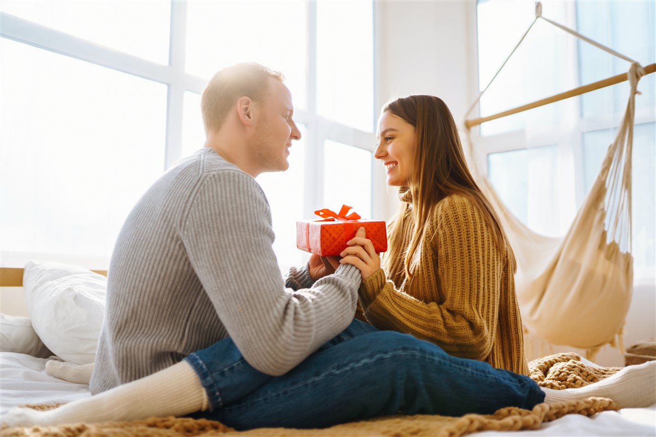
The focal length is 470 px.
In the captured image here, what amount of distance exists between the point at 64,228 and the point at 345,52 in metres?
2.00

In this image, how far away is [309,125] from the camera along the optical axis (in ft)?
8.85

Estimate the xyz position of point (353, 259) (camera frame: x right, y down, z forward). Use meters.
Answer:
(0.05, 0.09, 1.00)

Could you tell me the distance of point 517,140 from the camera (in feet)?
9.04

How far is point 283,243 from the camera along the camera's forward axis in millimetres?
2449

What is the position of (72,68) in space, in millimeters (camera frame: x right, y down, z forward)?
(-943, -555, 1746)

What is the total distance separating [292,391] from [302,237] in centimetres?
51

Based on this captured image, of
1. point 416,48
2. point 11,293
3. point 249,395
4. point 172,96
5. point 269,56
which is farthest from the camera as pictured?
point 416,48

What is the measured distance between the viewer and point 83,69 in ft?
5.83

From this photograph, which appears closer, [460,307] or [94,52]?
[460,307]

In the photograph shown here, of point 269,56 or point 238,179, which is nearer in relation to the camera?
point 238,179

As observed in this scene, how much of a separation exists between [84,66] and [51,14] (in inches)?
7.8

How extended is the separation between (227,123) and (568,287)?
1576mm

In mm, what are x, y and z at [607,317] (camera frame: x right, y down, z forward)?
(1105, 392, 1871)

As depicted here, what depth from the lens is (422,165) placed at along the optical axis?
124 centimetres

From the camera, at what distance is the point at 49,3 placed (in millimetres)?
1703

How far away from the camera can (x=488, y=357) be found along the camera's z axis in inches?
44.6

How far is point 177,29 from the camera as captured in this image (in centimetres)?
210

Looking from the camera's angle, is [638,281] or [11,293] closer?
[11,293]

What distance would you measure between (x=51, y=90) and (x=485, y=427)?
173cm

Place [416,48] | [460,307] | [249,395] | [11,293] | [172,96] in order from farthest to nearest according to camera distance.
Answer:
[416,48] → [172,96] → [11,293] → [460,307] → [249,395]

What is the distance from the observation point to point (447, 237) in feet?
3.57

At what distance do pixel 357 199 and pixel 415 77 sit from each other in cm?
90
